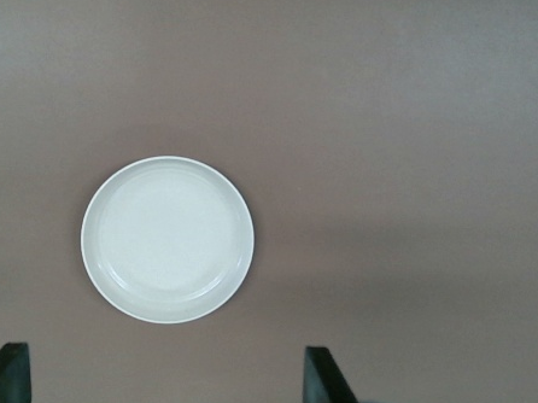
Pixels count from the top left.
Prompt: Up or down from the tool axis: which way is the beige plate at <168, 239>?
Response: down

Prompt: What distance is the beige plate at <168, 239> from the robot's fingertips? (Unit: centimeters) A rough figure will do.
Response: 39

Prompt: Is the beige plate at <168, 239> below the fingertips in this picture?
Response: no

